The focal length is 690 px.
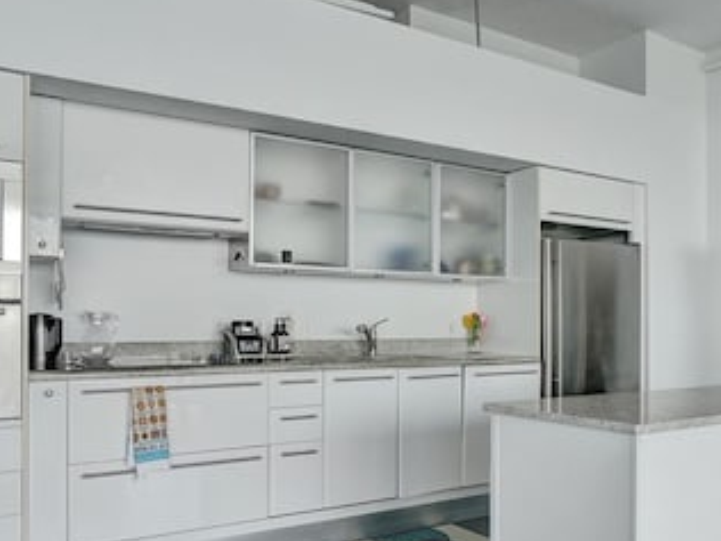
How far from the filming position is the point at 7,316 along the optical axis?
2893mm

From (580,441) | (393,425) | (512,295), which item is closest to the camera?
(580,441)

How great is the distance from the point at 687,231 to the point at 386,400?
9.26 ft

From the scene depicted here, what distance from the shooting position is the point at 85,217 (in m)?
3.30

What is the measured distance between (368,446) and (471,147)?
1.79m

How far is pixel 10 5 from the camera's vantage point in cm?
297

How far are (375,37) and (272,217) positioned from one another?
3.60 feet

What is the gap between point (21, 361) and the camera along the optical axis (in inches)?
114

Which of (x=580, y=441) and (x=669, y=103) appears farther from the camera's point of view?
(x=669, y=103)

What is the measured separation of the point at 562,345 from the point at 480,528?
1.22 m

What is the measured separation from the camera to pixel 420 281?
4.55 meters

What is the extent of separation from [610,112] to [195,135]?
274 cm

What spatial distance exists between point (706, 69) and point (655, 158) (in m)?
0.92

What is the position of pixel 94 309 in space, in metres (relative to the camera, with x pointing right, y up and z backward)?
(-1.31, -0.20, -3.63)

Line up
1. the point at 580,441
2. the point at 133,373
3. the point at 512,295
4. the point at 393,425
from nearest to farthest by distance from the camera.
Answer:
1. the point at 580,441
2. the point at 133,373
3. the point at 393,425
4. the point at 512,295

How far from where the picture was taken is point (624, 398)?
2.39 metres

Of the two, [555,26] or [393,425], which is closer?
[393,425]

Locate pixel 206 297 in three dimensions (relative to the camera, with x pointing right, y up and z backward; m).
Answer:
(-0.82, -0.16, -3.89)

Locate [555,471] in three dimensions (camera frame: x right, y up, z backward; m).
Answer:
(0.60, -0.61, -2.03)

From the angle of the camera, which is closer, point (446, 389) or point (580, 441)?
point (580, 441)

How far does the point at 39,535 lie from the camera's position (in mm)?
2882

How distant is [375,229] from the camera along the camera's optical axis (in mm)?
4117

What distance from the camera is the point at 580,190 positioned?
4443 millimetres
